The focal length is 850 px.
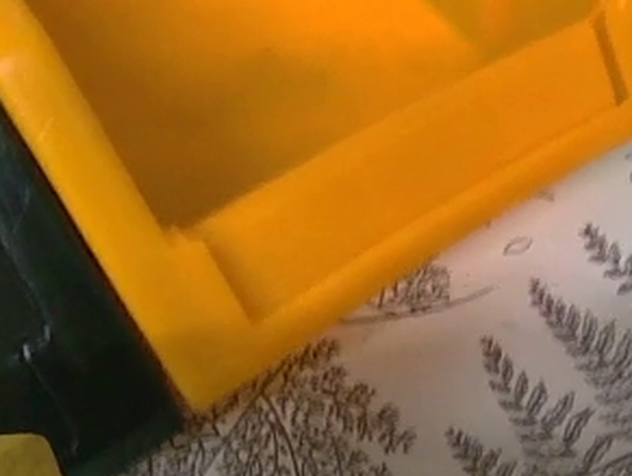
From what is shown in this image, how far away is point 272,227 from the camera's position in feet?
0.494

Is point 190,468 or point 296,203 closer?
point 296,203

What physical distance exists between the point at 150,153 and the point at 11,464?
0.445 ft

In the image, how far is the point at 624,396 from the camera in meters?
0.171

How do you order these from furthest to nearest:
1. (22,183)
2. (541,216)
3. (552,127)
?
(541,216)
(552,127)
(22,183)

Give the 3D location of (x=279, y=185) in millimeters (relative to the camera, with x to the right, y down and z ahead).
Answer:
(-6, -9, 152)

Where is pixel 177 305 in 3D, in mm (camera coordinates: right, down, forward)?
(-22, 10, 145)

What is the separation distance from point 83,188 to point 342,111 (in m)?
0.096

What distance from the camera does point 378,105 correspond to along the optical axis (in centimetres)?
22.1

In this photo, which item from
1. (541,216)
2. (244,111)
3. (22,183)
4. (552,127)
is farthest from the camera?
(244,111)

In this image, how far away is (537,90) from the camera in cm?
16.6

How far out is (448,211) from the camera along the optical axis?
16.3 cm

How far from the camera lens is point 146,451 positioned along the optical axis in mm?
164

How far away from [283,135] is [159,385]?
0.086 meters

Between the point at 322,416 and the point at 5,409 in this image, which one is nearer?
the point at 5,409

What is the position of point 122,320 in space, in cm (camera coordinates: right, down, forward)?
(-3.0, 1.3, 14.5)

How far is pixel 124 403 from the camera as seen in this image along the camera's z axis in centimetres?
15.1

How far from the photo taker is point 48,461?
10.2 centimetres

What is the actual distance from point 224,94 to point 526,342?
0.104 metres

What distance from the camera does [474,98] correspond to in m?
0.161

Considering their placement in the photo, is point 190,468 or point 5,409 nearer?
point 5,409

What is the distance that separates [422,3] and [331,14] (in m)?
0.026

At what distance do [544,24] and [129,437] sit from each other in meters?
0.125
